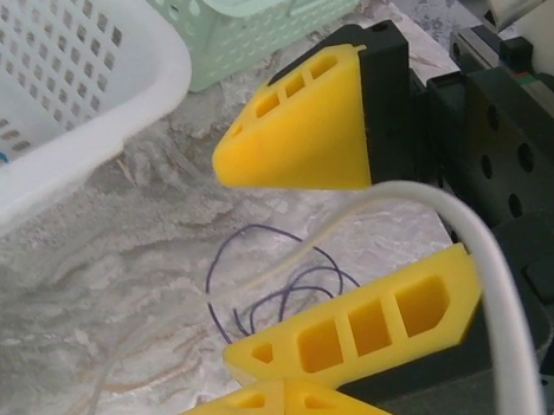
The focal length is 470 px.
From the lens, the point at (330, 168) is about 18 cm away.
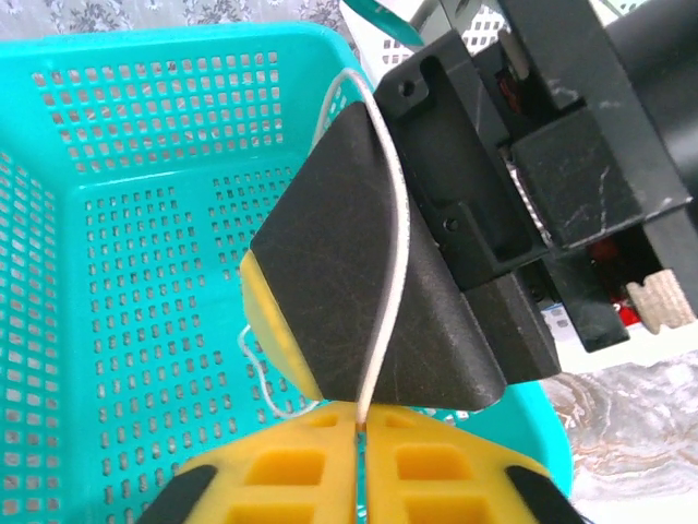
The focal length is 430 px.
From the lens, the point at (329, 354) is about 9 cm away.
